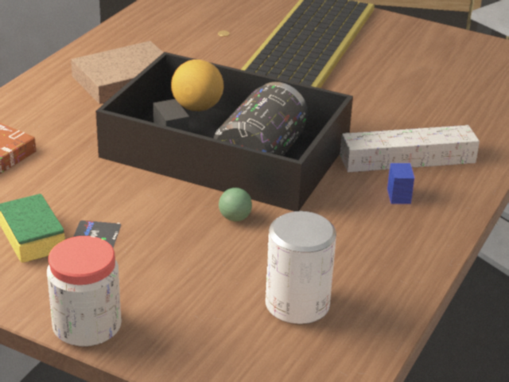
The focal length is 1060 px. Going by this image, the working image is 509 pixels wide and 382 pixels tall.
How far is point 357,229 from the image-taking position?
1.355m

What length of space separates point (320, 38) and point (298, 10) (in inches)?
4.49

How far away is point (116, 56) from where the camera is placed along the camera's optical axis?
166.4 cm

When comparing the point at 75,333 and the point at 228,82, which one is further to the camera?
the point at 228,82

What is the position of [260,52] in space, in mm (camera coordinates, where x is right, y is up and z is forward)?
(10, 225, 1725)

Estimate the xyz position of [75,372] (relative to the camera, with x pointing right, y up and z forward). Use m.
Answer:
(-0.196, -0.198, 1.156)

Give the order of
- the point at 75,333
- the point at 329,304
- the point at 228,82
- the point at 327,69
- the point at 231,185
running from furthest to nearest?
the point at 327,69 → the point at 228,82 → the point at 231,185 → the point at 329,304 → the point at 75,333

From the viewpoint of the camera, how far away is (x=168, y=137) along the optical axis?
55.38 inches

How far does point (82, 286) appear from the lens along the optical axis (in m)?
1.109

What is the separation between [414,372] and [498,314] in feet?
1.047

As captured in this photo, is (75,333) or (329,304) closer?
(75,333)

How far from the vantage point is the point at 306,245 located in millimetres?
1140

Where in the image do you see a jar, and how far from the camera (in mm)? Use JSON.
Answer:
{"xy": [84, 290], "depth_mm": 1109}

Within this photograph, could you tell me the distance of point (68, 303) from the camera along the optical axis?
1119 millimetres

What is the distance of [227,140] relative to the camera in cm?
140.4

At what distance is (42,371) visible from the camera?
7.962ft

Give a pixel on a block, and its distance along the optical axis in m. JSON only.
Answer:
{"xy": [400, 183], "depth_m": 1.387}

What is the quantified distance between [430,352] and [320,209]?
123.5 centimetres

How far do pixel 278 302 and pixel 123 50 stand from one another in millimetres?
649
